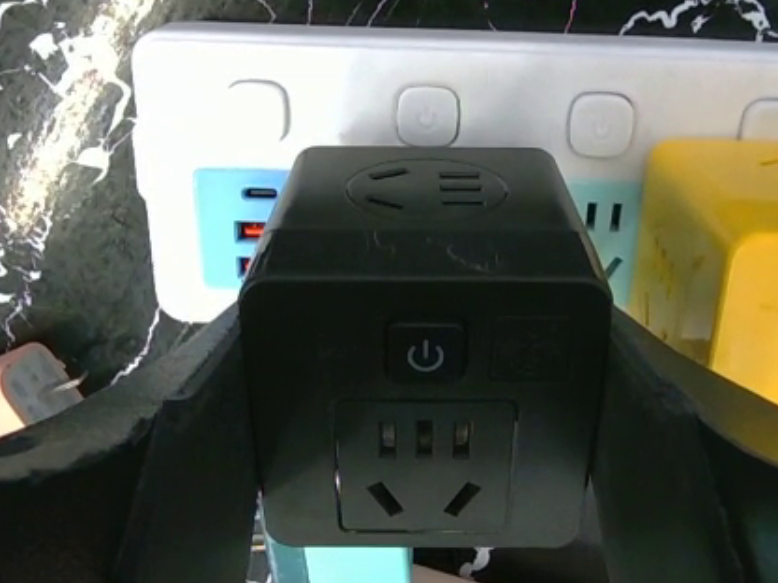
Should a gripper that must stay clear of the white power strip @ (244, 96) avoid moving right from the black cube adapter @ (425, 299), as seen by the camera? No.
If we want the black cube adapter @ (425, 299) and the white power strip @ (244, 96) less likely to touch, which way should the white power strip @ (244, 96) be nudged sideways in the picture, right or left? Left.
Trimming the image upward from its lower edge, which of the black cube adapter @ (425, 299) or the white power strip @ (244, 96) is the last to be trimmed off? The white power strip.
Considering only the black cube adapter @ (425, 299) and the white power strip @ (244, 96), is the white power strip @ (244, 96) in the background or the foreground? The background.
